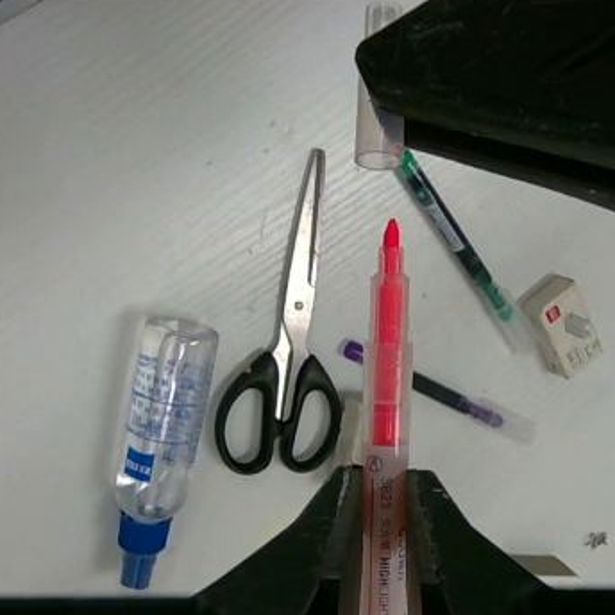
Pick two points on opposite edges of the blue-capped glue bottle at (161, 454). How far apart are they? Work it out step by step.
Physical size ~ 3.0 cm
Opposite edges: (125, 447), (193, 461)
Size in pixels = sqrt((193 - 125)**2 + (461 - 447)**2) = 69 px
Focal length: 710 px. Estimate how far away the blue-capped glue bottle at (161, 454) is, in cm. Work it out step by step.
Distance from the camera = focal length * physical size / size in pixels = 710 * 3.0 / 69 = 30.9 cm
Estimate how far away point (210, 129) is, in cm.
29.4
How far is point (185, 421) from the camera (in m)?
0.300
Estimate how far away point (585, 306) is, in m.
0.401
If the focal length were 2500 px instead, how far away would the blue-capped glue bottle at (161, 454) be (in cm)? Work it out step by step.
Distance from the camera = focal length * physical size / size in pixels = 2500 * 3.0 / 69 = 108.7 cm
